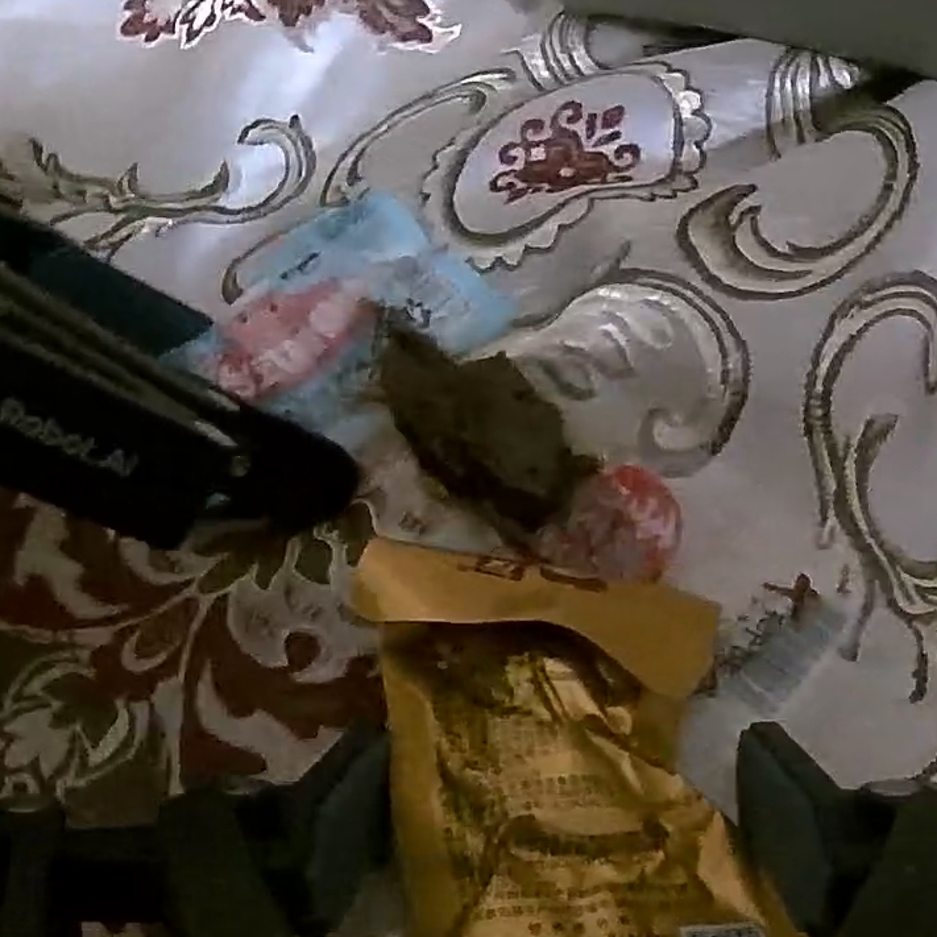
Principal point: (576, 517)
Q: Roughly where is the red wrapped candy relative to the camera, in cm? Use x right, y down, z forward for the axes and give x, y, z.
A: (1.1, 0.1, 19.1)
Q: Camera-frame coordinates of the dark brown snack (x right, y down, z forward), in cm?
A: (-1.7, -1.7, 20.2)
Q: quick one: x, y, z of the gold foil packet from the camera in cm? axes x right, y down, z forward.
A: (0.0, 4.3, 12.4)
